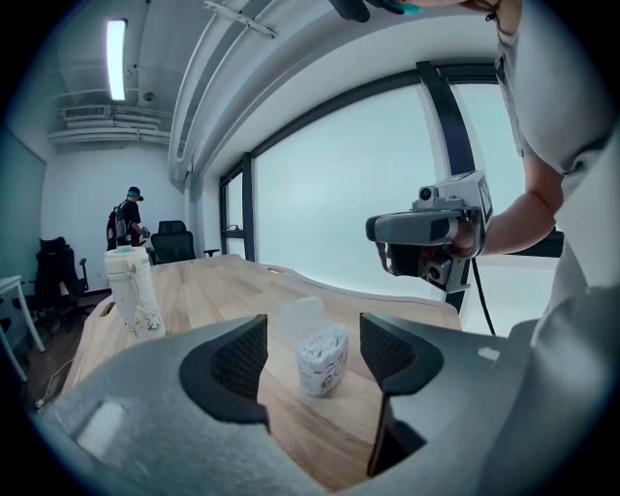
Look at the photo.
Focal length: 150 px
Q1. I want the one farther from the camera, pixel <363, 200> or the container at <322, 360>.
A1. Pixel <363, 200>.

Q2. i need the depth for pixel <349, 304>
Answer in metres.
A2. 0.363 metres.

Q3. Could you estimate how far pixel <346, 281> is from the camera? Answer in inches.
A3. 34.8 inches.

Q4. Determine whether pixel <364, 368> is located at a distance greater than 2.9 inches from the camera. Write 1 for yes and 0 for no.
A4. 1

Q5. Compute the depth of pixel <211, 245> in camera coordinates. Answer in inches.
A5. 76.7 inches.

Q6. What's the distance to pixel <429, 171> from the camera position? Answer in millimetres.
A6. 534 millimetres.

